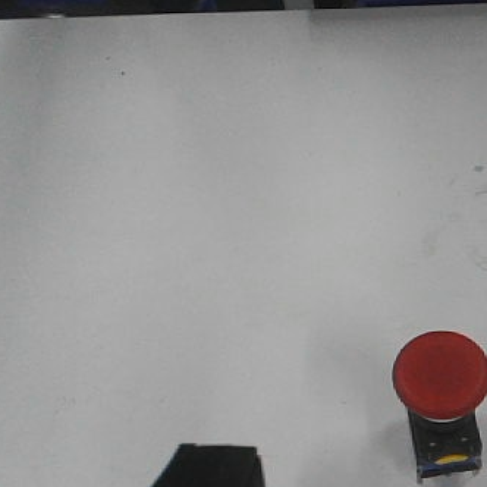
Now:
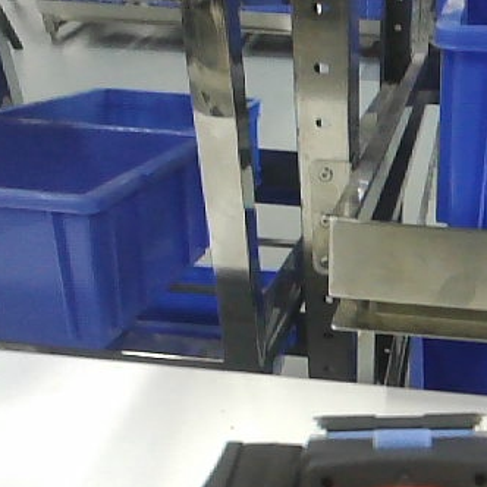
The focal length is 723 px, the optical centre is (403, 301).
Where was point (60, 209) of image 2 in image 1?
out of view
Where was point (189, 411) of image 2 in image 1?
[68, 63]
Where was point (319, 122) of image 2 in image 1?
out of view
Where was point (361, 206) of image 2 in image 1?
out of view
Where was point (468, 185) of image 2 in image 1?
out of view
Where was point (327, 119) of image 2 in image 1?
out of view
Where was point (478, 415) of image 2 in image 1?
moved
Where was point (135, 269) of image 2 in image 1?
out of view
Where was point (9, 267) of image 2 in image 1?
out of view
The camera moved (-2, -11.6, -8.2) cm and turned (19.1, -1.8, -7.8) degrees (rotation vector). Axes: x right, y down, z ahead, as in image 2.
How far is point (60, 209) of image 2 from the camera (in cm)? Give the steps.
Match in image 1: out of view, so can't triangulate
Estimated depth ~ 69.5 cm
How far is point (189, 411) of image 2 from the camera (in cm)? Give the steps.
Match in image 1: (68, 63)
Lens distortion: small
Without the rotation = (68, 63) rotated by (-19.1, 1.8, 7.8) degrees = (131, 275)
Parallax in y = 275 - 411 = -136 px
Pixels from centre = 275 - 301 = -26 px
Depth = (focal length * move down - pixels from centre * move ahead) / parallax = (723 * (-11.6) - (-26) * (-8.2)) / (-136) = (-8386.8 - 213.2) / (-136) = -8600 / (-136) = 63.2 cm
